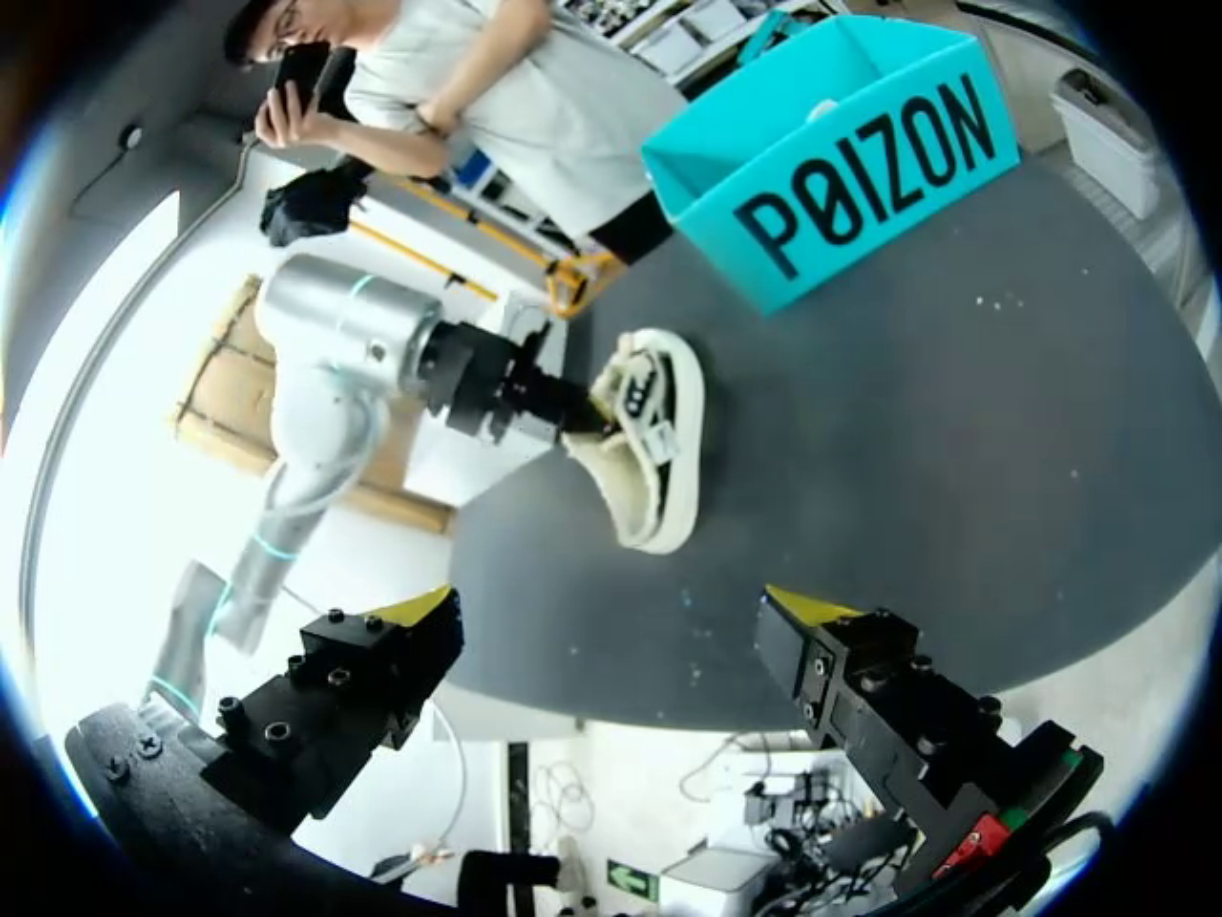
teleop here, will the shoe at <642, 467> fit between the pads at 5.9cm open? no
